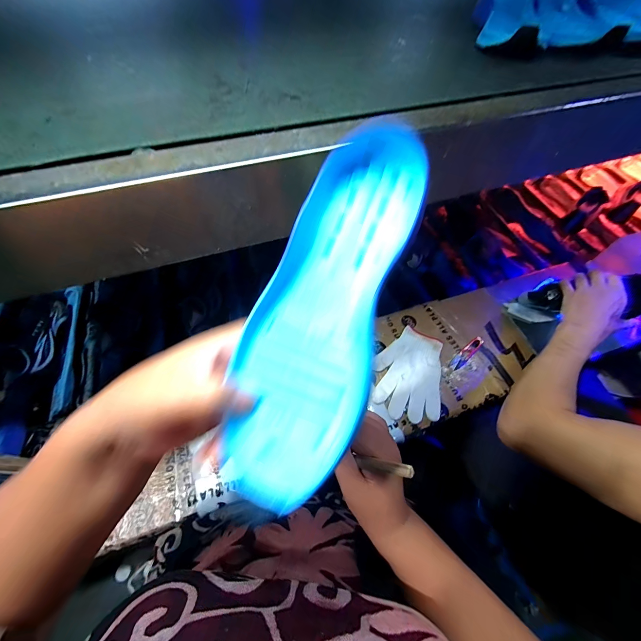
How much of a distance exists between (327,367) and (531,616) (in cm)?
81.6

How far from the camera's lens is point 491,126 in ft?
1.040

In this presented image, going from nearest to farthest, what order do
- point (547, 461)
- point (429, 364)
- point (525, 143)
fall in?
point (525, 143), point (547, 461), point (429, 364)

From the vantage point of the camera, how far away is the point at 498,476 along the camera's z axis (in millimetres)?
621

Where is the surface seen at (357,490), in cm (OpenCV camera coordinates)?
(3.7, 17.1, 29.1)

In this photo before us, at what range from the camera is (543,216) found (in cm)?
100.3

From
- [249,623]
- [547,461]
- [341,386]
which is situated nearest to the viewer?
[341,386]

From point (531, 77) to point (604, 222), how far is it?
0.973 m

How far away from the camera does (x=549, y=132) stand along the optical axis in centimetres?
34.5

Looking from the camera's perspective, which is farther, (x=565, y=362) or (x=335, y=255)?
(x=565, y=362)

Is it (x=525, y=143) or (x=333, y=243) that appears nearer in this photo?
(x=333, y=243)

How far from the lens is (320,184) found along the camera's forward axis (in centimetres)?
18.5

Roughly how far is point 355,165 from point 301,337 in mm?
123

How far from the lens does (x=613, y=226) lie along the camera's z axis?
1.008 metres

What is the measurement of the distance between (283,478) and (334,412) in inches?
1.82

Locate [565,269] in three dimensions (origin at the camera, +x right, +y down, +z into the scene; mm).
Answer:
(644, -133, 762)

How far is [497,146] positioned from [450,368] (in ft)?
1.334

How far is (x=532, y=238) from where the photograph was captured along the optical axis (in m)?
1.014

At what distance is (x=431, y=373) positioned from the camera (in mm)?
591

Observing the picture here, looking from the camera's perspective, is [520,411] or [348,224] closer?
[348,224]

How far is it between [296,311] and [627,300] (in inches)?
25.15

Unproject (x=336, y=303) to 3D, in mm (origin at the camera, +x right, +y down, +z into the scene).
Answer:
(10, -11, 191)

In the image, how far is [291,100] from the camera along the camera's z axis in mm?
323
